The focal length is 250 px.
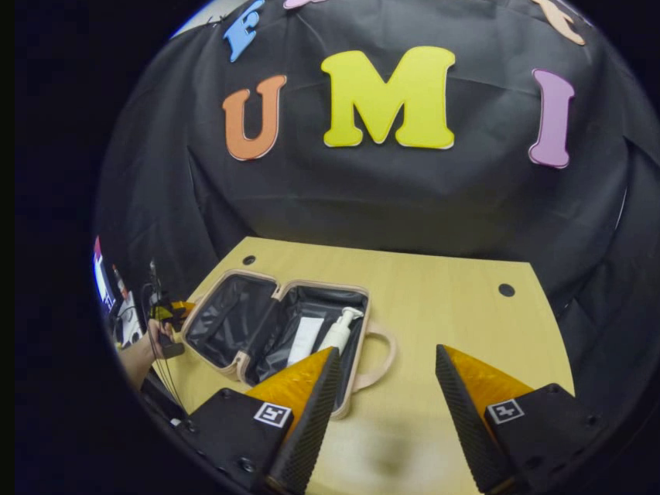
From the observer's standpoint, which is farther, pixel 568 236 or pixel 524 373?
pixel 568 236

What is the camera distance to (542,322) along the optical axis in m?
0.406

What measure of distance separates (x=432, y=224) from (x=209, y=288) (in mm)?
747

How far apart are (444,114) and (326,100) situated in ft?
1.127

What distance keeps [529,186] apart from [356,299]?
1.908ft

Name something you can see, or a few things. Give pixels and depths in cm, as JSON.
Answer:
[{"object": "wooden table", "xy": [433, 300], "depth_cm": 56.9}, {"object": "white pump bottle", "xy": [338, 332], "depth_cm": 50.2}, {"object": "flat white tube", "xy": [305, 339], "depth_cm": 51.5}]

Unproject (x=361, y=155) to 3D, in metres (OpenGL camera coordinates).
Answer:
(0.080, 0.299, -0.648)

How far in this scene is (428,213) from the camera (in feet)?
2.164

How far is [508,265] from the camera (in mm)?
623

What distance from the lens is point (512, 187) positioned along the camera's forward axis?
19.57 inches

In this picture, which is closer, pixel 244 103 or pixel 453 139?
pixel 453 139

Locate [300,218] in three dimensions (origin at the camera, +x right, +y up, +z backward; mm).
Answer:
(-110, 118, -884)

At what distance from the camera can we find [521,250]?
0.595 m

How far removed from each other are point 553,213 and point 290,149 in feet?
2.848

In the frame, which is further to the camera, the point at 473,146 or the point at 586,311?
the point at 586,311

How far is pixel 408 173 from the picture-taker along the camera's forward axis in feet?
2.014

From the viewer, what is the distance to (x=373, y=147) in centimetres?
62.0

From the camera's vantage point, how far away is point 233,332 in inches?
20.48
